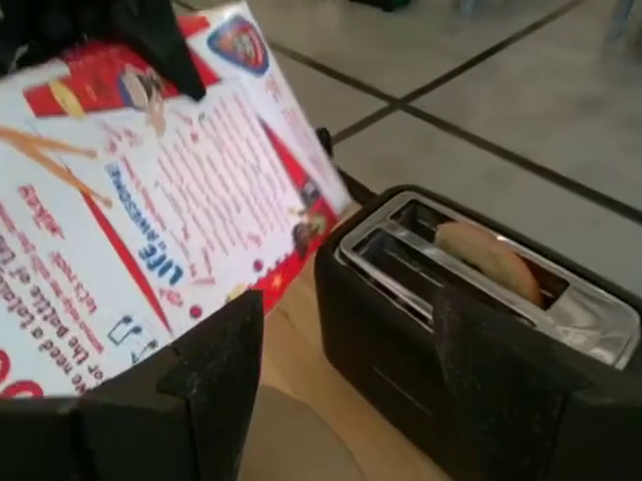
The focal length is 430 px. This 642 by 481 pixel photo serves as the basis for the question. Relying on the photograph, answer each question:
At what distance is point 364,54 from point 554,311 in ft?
9.22

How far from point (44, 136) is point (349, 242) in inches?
8.80

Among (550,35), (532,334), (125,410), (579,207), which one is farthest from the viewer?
(550,35)

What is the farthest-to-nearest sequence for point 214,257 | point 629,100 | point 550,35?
1. point 550,35
2. point 629,100
3. point 214,257

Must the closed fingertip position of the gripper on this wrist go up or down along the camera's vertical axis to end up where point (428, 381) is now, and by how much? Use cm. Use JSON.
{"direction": "down", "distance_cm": 8.2}

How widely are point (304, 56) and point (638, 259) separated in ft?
7.26

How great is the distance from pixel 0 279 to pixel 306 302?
0.38m

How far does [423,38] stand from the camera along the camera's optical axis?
9.421 feet

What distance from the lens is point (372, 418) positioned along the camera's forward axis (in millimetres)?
436

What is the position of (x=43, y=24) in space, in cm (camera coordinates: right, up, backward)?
(-15.3, 11.9, -23.2)

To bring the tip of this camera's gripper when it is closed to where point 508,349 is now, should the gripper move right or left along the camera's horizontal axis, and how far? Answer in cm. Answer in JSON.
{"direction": "right", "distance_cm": 2.5}

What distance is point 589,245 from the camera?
1.62 metres

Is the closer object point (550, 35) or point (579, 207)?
point (579, 207)

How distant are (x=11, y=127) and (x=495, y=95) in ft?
8.17

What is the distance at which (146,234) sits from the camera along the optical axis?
24.8cm

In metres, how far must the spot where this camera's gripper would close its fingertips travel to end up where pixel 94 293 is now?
0.17

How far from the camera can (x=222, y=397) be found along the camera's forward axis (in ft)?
0.23

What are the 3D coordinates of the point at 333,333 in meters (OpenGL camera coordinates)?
(0.012, -0.087, -0.411)

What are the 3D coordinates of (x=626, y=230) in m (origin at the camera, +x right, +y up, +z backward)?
(1.125, 0.037, -1.638)

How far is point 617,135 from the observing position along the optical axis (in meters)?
2.01

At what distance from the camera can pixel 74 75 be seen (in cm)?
23.3

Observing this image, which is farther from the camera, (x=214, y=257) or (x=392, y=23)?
(x=392, y=23)

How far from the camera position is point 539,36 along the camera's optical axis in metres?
2.71

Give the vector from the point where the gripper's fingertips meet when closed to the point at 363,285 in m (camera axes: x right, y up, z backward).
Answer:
(0.025, -0.016, -0.226)

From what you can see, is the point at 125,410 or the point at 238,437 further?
the point at 238,437

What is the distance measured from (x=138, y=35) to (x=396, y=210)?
23.3 cm

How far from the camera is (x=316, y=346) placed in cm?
49.9
